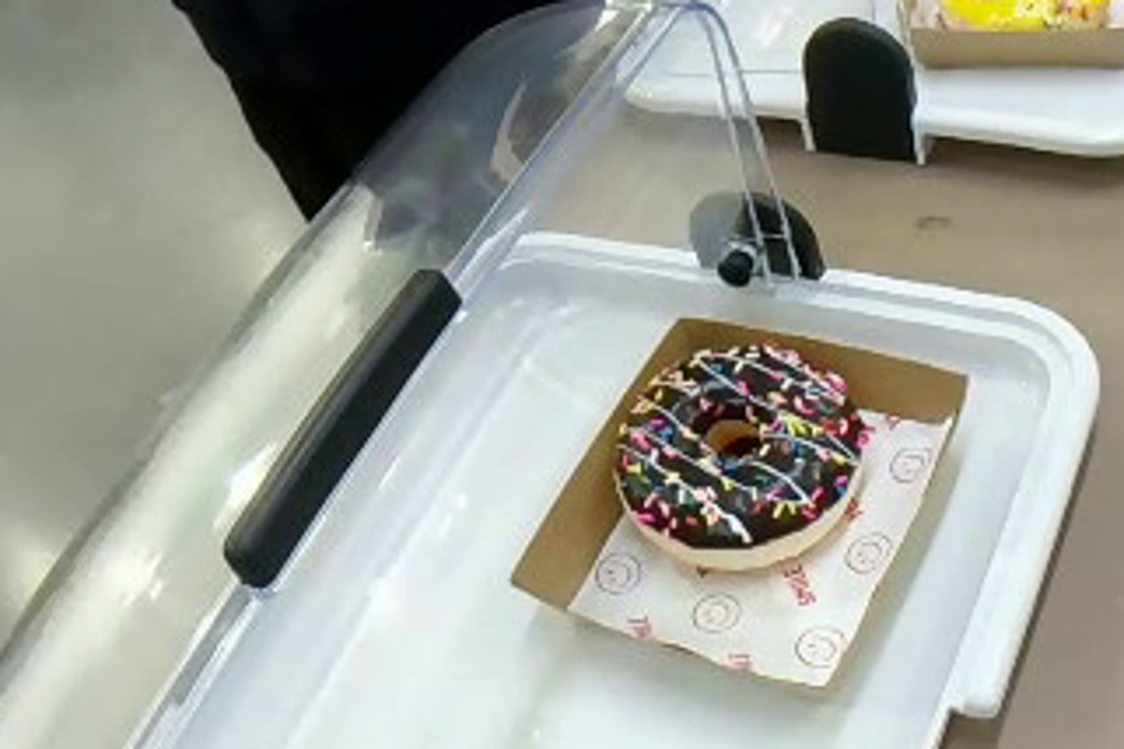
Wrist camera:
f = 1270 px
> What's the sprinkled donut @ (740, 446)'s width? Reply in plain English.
In reality, the sprinkled donut @ (740, 446) is 3.5 inches wide.
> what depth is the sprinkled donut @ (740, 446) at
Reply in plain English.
Seen from the camera, the sprinkled donut @ (740, 446) lies at a depth of 18.5 inches.
